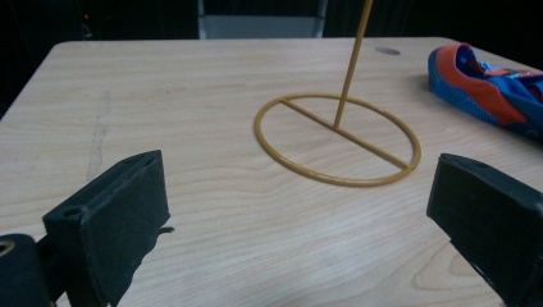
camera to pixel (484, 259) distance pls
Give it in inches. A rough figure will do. 3
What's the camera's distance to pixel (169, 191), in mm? 195
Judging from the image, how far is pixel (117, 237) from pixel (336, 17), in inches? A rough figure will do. 100
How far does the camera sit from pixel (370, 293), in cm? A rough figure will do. 15
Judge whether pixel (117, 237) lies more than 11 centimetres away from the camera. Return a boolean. False
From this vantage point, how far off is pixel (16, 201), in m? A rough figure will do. 0.18
